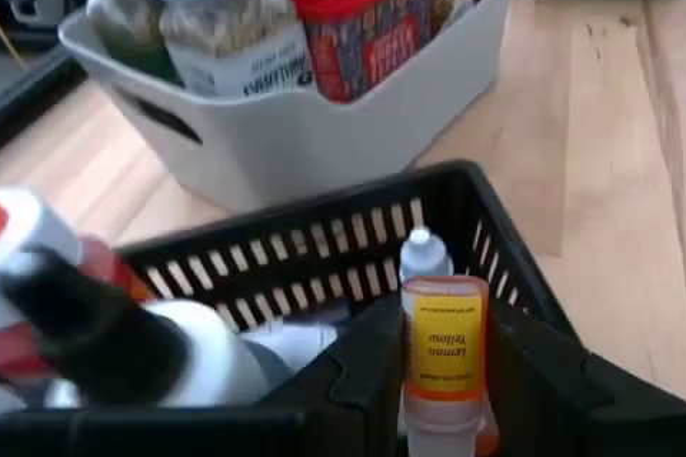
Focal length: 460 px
**In terms of distance from the camera, is the yellow-orange label closer or farther than the basket at pixel (265,264)?**
Closer

**which way does the yellow-orange label need to move to get to the basket at pixel (265,264)? left or right?**
Left

**Does the yellow-orange label measure less than 0.034 metres in width?**
Yes

